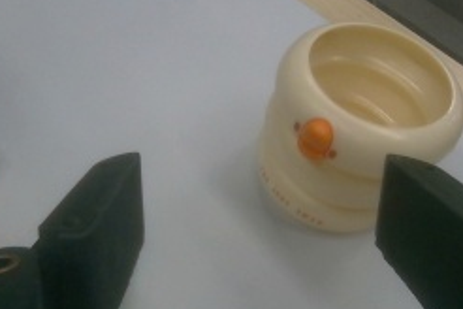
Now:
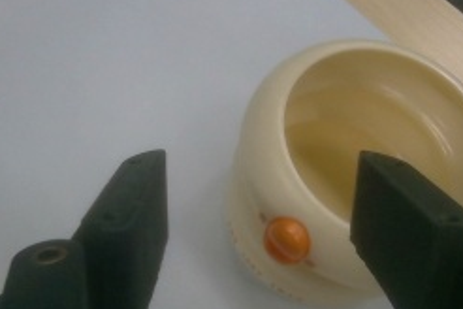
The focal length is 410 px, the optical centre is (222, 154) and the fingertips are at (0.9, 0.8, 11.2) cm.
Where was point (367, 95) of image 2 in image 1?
[362, 67]
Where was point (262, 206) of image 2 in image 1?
[296, 115]
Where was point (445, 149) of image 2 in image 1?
[419, 101]
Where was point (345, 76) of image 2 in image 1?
[345, 52]
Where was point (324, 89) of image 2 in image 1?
[331, 62]
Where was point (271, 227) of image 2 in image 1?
[304, 130]
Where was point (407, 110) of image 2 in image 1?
[392, 76]
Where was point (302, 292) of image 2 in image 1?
[323, 215]
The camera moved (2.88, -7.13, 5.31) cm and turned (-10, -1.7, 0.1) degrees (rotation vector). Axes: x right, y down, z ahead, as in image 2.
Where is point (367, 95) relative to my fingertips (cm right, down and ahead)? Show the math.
In image 1: (362, 67)
Lens distortion: small
With the camera's turn undone = (362, 67) rotated by (10, 1.7, -0.1) degrees = (384, -13)
Shift in y = -13 - 95 = -108 px
Pixels from centre = -13 - 154 = -167 px
Depth = (focal length * move down - pixels from centre * move ahead) / shift = (410 * (-7.13) - (-167) * 5.31) / (-108) = (-2923.3 - (-886.77)) / (-108) = -2036.53 / (-108) = 18.9 cm
Right of the camera = (x - centre x) * depth / focal length = (367 - 222) * 18.9 / 410 = 6.7 cm
Down from the camera = (y - centre y) * depth / focal length = (95 - 154) * 18.9 / 410 = -2.7 cm
Offset = (right, down, depth) - fingertips = (6.7, -2.7, 18.9) - (0.9, 0.8, 11.2) = (5.8, -3.5, 7.7) cm
If I closed now, would that point be between the fingertips? no
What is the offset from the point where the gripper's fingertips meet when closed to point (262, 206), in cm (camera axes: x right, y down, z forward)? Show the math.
In image 1: (296, 115)
Lens distortion: small
With the camera's turn undone = (296, 115) rotated by (10, 1.7, -0.1) degrees = (311, 40)
Shift in y = 40 - 206 = -166 px
Pixels from centre = 40 - 154 = -114 px
Depth = (focal length * move down - pixels from centre * move ahead) / shift = (410 * (-7.13) - (-114) * 5.31) / (-166) = (-2923.3 - (-605.34)) / (-166) = -2317.96 / (-166) = 14.0 cm
Right of the camera = (x - centre x) * depth / focal length = (262 - 222) * 14.0 / 410 = 1.4 cm
Down from the camera = (y - centre y) * depth / focal length = (206 - 154) * 14.0 / 410 = 1.8 cm
Offset = (right, down, depth) - fingertips = (1.4, 1.8, 14.0) - (0.9, 0.8, 11.2) = (0.5, 1.0, 2.8) cm
If I closed now, would that point be between the fingertips? no
